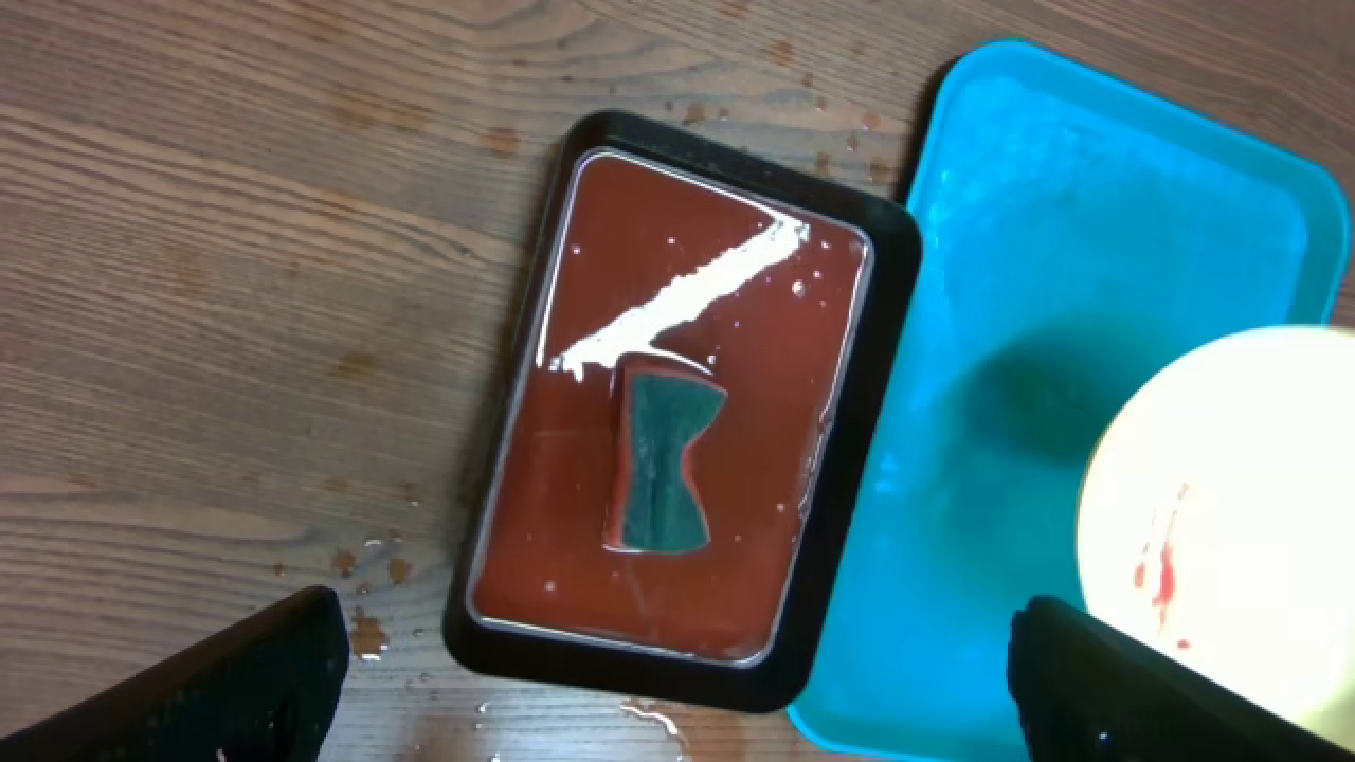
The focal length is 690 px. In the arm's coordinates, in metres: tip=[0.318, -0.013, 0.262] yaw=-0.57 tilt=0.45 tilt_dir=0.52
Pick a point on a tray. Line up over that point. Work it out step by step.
Tray: pixel (1135, 233)
Spot straight below the gripper: (564, 416)
Error right in the picture ≈ 0.347 m
Error up in the picture ≈ 0.109 m
Picture right, in the arm's axes = (cos(yaw), sin(yaw)) = (cos(-0.57), sin(-0.57)) = (0.842, -0.540)
Picture up, in the arm's axes = (-sin(yaw), cos(yaw)) = (0.540, 0.842)
Move = error right × picture right + error up × picture up = 0.347 × (0.842, -0.540) + 0.109 × (0.540, 0.842) = (0.351, -0.096) m
New position = tip + move = (0.318, -0.013) + (0.351, -0.096) = (0.669, -0.109) m
Length of the move = √(0.351² + (-0.096)²) = 0.364 m
Lined up already (within 0.02 m)? 0.364 ≥ 0.02, so no
